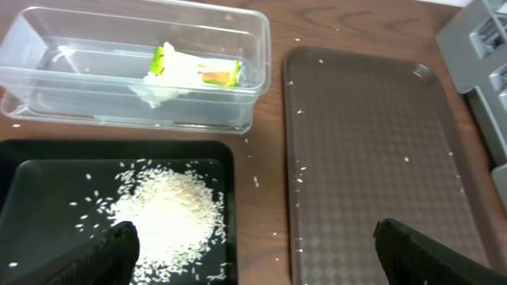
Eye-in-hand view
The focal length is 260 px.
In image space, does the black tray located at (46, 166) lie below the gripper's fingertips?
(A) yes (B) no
(B) no
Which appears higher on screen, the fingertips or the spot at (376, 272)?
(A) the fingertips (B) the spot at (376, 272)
(A) the fingertips
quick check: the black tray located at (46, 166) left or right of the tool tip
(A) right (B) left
(B) left
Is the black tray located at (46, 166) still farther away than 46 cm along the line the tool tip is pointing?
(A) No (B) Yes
(A) No
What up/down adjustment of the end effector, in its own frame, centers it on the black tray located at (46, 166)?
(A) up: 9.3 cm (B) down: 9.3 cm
(B) down: 9.3 cm
